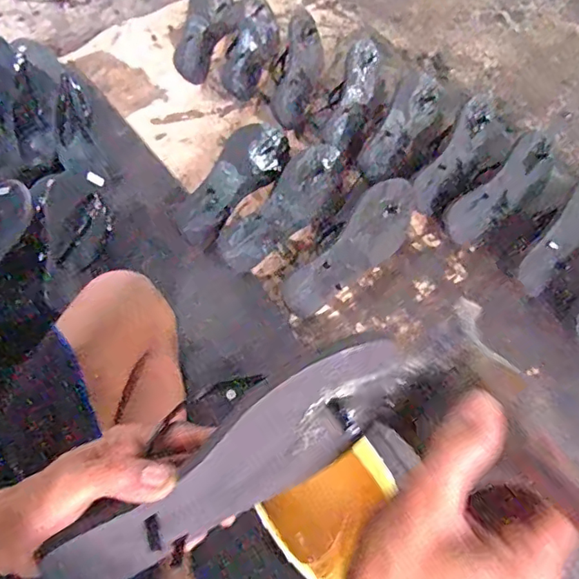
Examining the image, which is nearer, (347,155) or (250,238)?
(250,238)

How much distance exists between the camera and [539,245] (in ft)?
2.277

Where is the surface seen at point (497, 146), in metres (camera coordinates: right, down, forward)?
(0.325, -0.223, 0.806)

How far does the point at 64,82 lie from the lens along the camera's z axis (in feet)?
2.851

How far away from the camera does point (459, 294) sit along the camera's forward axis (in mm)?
738

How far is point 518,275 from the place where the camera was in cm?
69.8

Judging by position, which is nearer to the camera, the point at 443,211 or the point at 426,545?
the point at 426,545

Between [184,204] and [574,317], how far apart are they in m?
0.557

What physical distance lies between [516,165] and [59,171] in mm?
686

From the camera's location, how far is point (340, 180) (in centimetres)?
80.6

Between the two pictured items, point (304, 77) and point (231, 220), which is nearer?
point (231, 220)

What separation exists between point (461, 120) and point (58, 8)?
2.767 feet

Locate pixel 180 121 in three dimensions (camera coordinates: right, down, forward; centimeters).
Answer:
(-19.1, -29.3, 90.0)

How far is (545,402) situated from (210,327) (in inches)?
17.39

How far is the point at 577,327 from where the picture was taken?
675 mm

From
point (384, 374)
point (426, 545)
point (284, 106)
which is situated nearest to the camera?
point (426, 545)

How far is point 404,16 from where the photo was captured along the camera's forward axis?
1.021 m

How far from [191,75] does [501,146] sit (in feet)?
1.821

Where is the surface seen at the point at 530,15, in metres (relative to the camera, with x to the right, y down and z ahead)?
(0.487, -0.555, 1.043)

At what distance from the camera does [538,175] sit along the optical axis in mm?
788

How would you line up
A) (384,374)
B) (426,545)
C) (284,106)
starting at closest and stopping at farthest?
(426,545) → (384,374) → (284,106)

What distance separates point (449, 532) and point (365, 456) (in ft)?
0.297

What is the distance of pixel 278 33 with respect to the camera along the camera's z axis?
963mm
